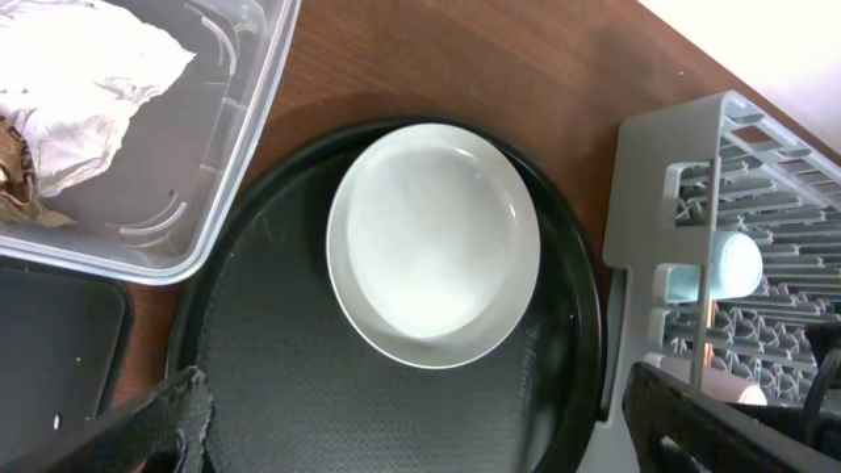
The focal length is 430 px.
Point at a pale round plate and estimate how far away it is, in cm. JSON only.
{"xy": [434, 234], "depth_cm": 34.8}
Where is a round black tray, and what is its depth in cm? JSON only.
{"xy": [325, 407], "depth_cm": 30.0}
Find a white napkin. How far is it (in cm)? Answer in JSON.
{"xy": [92, 61], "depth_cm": 22.4}
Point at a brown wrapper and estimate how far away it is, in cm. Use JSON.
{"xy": [21, 208], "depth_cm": 20.1}
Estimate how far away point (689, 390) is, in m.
0.077
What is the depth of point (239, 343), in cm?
27.7
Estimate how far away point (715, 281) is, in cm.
36.6
